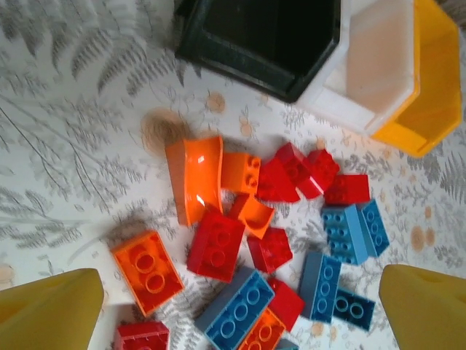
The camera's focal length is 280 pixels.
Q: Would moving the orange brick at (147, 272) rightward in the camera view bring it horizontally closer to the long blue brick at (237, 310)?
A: yes
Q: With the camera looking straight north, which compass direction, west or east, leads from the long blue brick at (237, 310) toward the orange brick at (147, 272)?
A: west
